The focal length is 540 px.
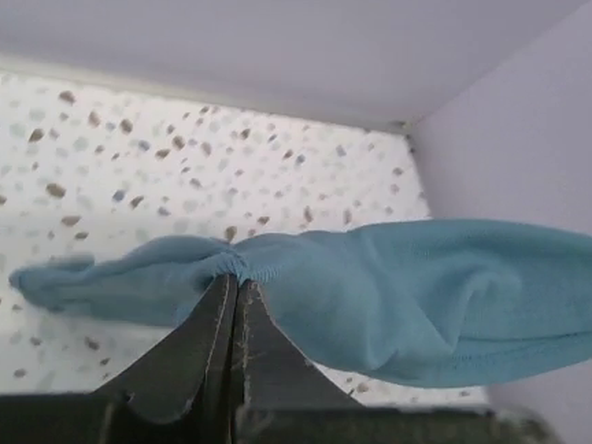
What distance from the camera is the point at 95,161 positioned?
617 millimetres

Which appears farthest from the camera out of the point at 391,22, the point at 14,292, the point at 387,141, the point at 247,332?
the point at 387,141

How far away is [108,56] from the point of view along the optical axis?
2.165ft

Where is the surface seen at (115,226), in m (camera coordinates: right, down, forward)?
(-0.206, 0.005, 0.601)

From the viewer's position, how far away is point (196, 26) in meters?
0.647

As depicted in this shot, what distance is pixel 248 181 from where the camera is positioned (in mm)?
737

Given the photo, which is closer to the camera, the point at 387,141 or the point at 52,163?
the point at 52,163

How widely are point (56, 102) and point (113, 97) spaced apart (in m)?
0.071

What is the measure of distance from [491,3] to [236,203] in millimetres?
444

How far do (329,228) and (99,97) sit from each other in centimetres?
36.5

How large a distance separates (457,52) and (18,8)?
0.617 meters

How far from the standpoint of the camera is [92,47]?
63.7 cm

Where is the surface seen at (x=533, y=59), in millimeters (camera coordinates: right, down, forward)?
(372, -255, 843)

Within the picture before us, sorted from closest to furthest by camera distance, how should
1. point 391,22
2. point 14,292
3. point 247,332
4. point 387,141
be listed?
point 247,332 → point 14,292 → point 391,22 → point 387,141

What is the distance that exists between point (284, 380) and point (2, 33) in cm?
65.1

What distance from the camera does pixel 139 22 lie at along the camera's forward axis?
24.31 inches

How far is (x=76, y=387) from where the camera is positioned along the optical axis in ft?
1.692

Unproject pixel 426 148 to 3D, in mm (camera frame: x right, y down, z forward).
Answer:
(243, -138, 1006)

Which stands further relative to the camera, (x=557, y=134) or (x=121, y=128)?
(x=557, y=134)

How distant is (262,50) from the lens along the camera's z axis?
71.6 cm

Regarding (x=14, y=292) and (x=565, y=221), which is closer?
(x=14, y=292)

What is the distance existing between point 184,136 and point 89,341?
0.295 meters

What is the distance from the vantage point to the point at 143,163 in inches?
25.67
